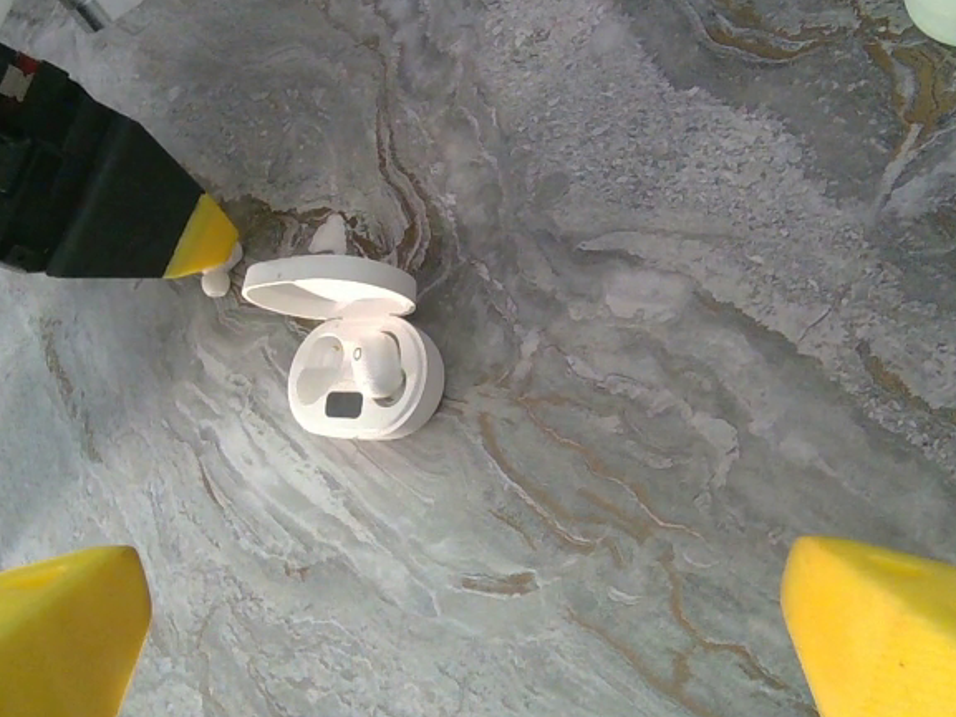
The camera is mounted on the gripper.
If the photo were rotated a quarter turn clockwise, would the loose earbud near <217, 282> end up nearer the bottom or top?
top
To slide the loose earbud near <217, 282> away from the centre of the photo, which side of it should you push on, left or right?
right
